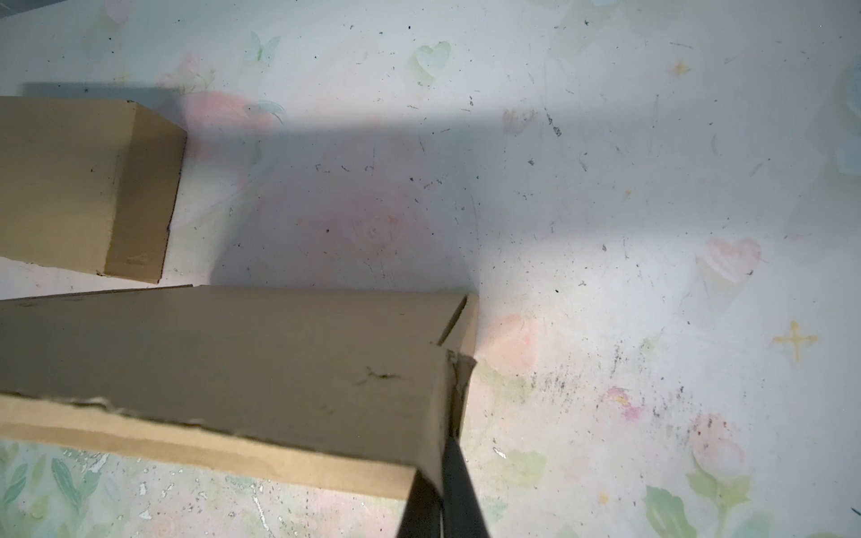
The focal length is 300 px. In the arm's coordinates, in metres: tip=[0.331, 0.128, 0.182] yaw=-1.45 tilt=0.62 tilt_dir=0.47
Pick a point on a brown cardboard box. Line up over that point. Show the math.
Brown cardboard box: at (91, 155)
Where the gripper would land: (434, 455)
Gap right in the image ≈ -0.372 m
Gap up in the image ≈ 0.188 m
Image right, in the arm's axes = (cos(yaw), sin(yaw)) = (cos(-1.45), sin(-1.45)) = (0.121, -0.993)
Image up, in the arm's axes = (-sin(yaw), cos(yaw)) = (0.993, 0.121)
Move = gap right * image right + gap up * image up = -0.372 * (0.121, -0.993) + 0.188 * (0.993, 0.121) = (0.142, 0.392) m
Target = tip + move = (0.331, 0.128) + (0.142, 0.392) = (0.473, 0.520) m
Distance to move = sqrt(0.142^2 + 0.392^2) = 0.417 m
Lined up to begin with (within 0.02 m)? 0.417 >= 0.02, so no
